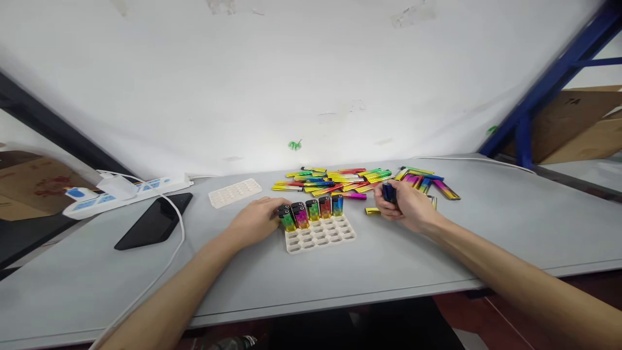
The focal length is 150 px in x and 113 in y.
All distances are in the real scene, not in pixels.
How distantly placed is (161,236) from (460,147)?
85.4cm

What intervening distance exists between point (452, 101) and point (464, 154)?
9.97 inches

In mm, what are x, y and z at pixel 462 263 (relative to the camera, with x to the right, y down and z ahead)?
(206, 162, 216)

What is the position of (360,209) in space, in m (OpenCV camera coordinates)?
(0.099, 0.097, 0.332)

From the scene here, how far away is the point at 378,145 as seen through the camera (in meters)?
0.473

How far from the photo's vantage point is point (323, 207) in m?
0.293

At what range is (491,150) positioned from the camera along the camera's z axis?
52.4cm

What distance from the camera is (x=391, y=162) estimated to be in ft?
1.710

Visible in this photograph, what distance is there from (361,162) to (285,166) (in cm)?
24.6

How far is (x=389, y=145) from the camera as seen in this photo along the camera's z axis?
0.479m

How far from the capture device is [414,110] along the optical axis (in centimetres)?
41.3

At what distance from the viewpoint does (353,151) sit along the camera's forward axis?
0.476 metres

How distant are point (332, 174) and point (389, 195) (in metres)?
0.186

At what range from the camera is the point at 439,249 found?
0.760 feet

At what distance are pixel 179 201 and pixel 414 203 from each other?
501 millimetres

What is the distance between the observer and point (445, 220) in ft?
0.707

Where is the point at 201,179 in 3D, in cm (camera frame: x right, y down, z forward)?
(-36.1, 1.5, 49.6)

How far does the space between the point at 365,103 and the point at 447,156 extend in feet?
1.256
